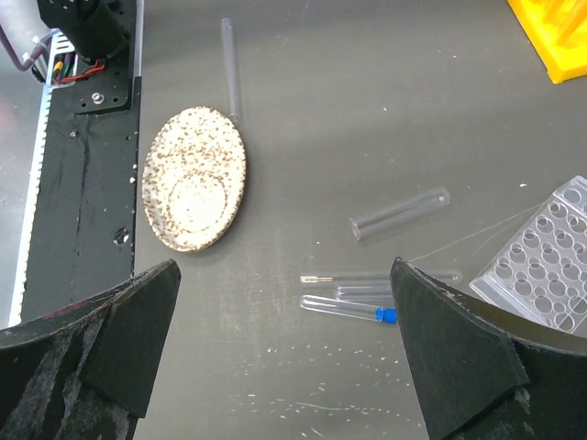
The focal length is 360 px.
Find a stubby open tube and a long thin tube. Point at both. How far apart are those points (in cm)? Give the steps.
Stubby open tube: at (401, 213), depth ≈ 35.8 cm
Long thin tube: at (229, 69), depth ≈ 43.6 cm
Gap in the image plane ≈ 25.6 cm
Depth gap = 43.6 - 35.8 = 7.8 cm
Total distance = √(gap in the image plane² + depth gap²) = √(25.6² + 7.8²) = 26.8 cm
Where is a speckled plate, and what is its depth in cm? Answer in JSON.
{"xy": [193, 179], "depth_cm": 38.7}
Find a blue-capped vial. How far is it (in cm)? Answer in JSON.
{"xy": [348, 310], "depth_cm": 33.4}
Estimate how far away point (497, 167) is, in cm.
36.2
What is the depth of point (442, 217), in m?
0.352
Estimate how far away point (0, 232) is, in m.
0.392
